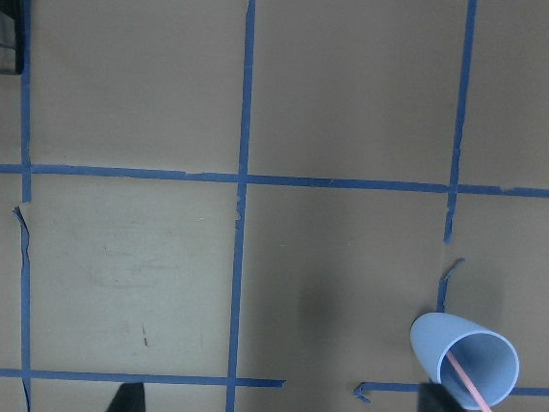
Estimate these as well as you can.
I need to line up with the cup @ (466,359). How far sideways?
Estimate: 23.7 centimetres to the right.
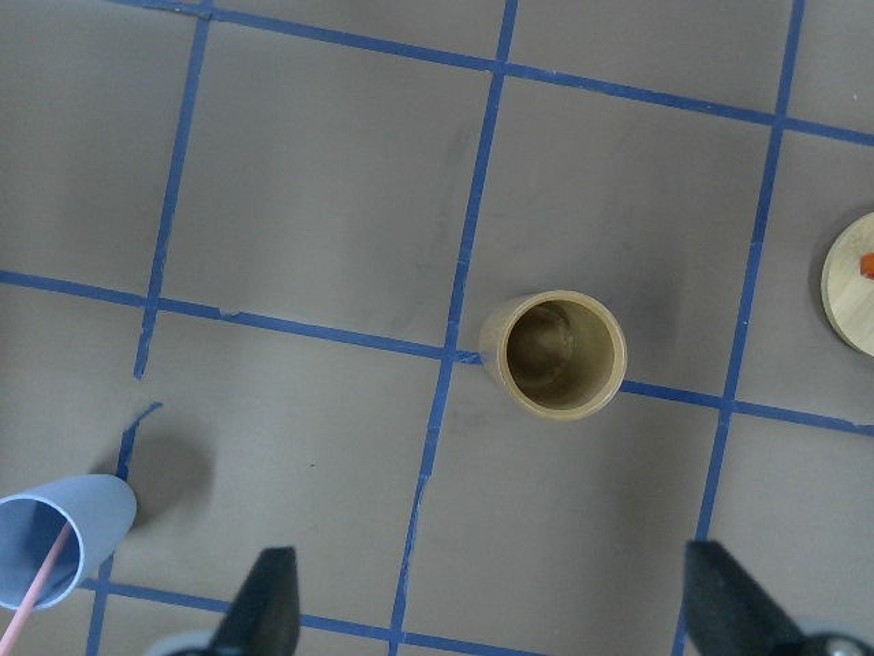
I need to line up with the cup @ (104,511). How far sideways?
Estimate: 25.7 centimetres to the left.
